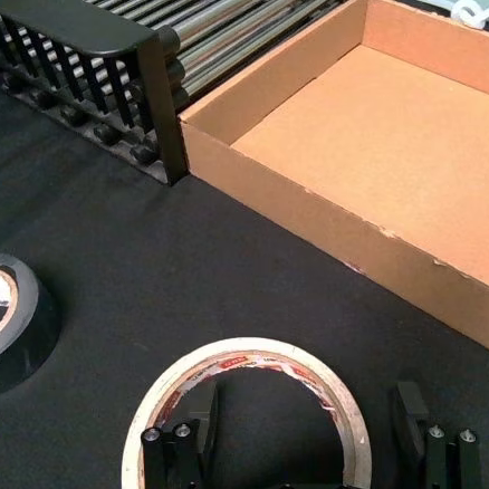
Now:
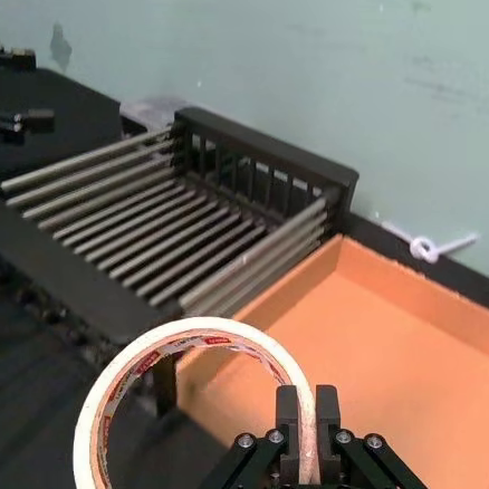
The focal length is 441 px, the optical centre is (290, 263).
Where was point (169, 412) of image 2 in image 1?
[182, 178]
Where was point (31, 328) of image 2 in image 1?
[26, 115]
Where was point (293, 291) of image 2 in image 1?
[313, 55]
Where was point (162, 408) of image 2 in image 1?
[173, 176]
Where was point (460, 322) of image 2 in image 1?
out of view
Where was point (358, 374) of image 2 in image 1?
[392, 137]
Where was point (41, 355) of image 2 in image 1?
[40, 137]
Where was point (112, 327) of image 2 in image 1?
[92, 42]
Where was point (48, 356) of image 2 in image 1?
[48, 138]
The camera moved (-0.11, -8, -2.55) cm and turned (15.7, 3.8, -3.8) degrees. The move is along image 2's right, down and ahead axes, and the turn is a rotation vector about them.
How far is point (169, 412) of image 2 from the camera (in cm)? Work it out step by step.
Match in image 1: (182, 178)
Lens distortion: small
With the camera's turn undone = (182, 178) rotated by (-15.7, -3.8, 3.8) degrees = (154, 292)
Shift in y = 292 − 412 = -120 px
Pixels from centre = 292 − 263 = 29 px
Depth = (focal length × move down − pixels from centre × move ahead) / shift = (441 × (-8) − 29 × (-2.55)) / (-120) = (-3528 − (-73.95)) / (-120) = -3454.05 / (-120) = 28.8 cm
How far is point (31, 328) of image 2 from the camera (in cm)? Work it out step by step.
Match in image 1: (26, 115)
Lens distortion: small
With the camera's turn undone = (26, 115) rotated by (-15.7, -3.8, 3.8) degrees = (8, 220)
Shift in y = 220 − 328 = -108 px
Pixels from centre = 220 − 263 = -43 px
Depth = (focal length × move down − pixels from centre × move ahead) / shift = (441 × (-8) − (-43) × (-2.55)) / (-108) = (-3528 − 109.65) / (-108) = -3637.65 / (-108) = 33.7 cm
